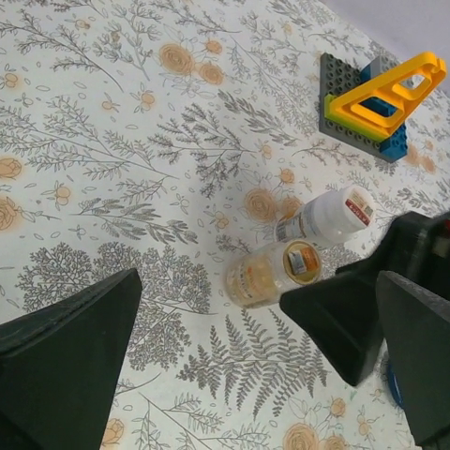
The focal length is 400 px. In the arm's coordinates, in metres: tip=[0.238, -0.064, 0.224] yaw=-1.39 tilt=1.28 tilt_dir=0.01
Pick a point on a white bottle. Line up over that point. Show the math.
White bottle: pixel (336, 215)
Where the gripper would land: (126, 335)
Gap right in the picture ≈ 0.144 m
Gap up in the picture ≈ 0.101 m
Picture right, in the arm's axes = (cos(yaw), sin(yaw)) = (cos(-1.39), sin(-1.39)) = (0.180, -0.984)
Picture up, in the arm's axes = (-sin(yaw), cos(yaw)) = (0.984, 0.180)
Move = gap right · picture right + gap up · picture up = 0.144 · (0.180, -0.984) + 0.101 · (0.984, 0.180) = (0.125, -0.124) m
New position = tip + move = (0.238, -0.064) + (0.125, -0.124) = (0.363, -0.188) m
Distance to move = √(0.125² + (-0.124)²) = 0.176 m
Lined up before moving (within 0.02 m)? 0.176 ≥ 0.02, so no
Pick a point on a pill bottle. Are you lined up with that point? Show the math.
Pill bottle: pixel (281, 267)
Where the gripper would land: (126, 335)
Gap right in the picture ≈ 0.091 m
Gap up in the picture ≈ 0.047 m
Picture right, in the arm's axes = (cos(yaw), sin(yaw)) = (cos(-1.39), sin(-1.39)) = (0.180, -0.984)
Picture up, in the arm's axes = (-sin(yaw), cos(yaw)) = (0.984, 0.180)
Move = gap right · picture right + gap up · picture up = 0.091 · (0.180, -0.984) + 0.047 · (0.984, 0.180) = (0.063, -0.081) m
New position = tip + move = (0.238, -0.064) + (0.063, -0.081) = (0.301, -0.145) m
Distance to move = √(0.063² + (-0.081)²) = 0.103 m
Lined up (within 0.02 m)? 0.103 ≥ 0.02, so no
